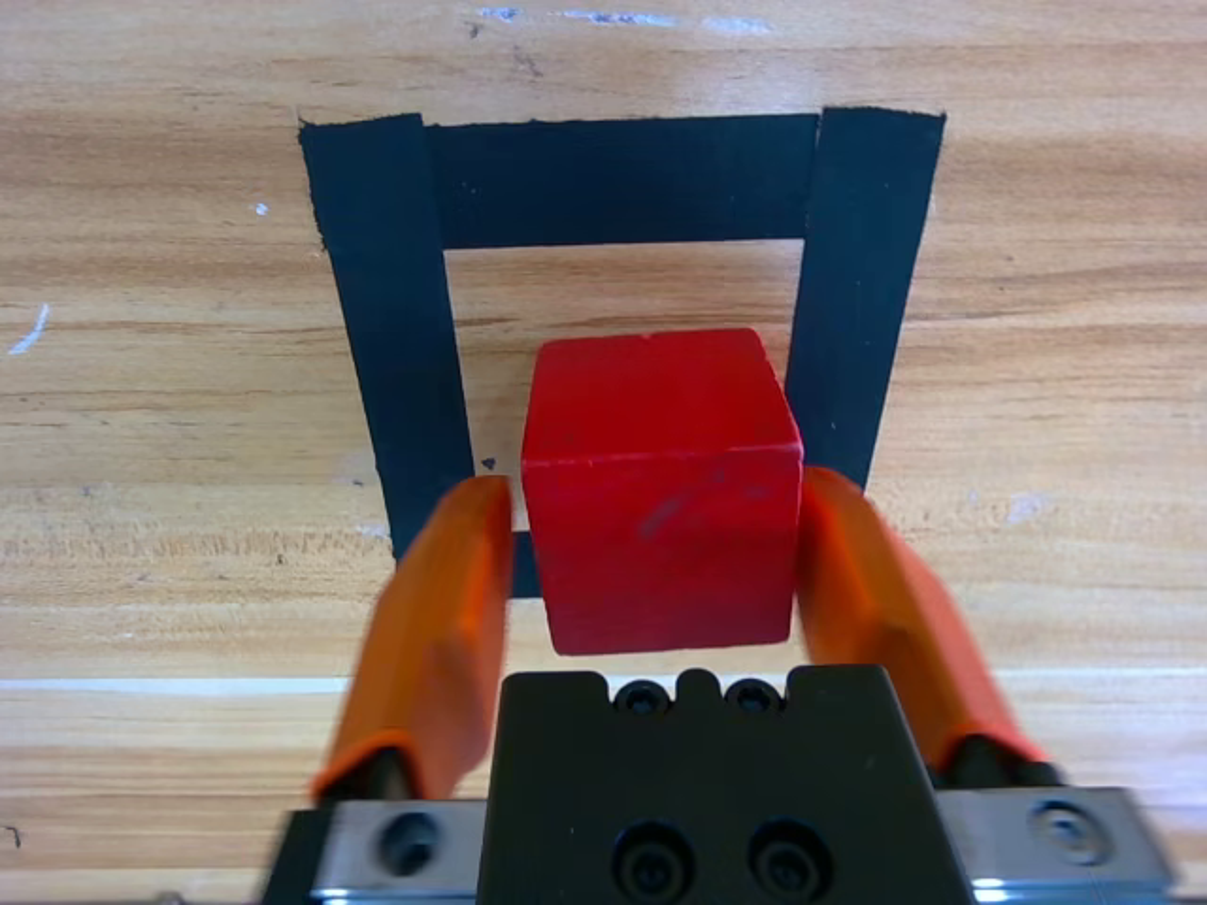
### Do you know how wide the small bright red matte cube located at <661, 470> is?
That'd be about 3.9 centimeters.

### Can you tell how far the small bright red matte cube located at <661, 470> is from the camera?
It's 10.3 centimeters away.

